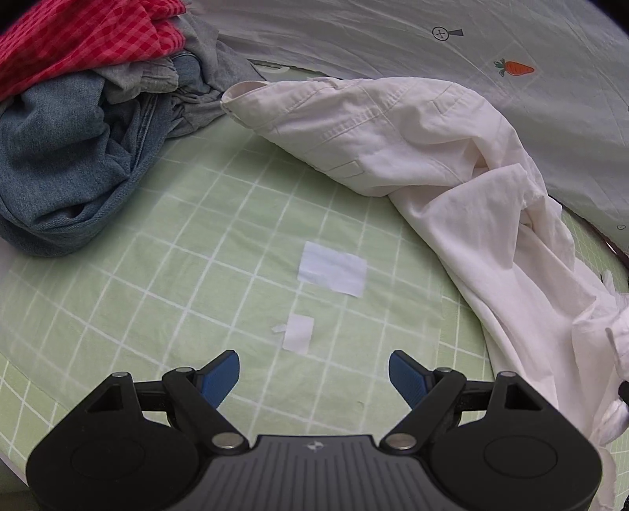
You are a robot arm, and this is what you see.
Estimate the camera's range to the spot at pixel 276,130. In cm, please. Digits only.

26.3

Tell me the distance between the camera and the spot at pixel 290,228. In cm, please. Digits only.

28.6

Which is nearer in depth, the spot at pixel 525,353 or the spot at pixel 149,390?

spot at pixel 149,390

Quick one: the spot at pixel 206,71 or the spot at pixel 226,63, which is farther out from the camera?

spot at pixel 226,63

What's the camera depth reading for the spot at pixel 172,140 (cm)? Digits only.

31.2

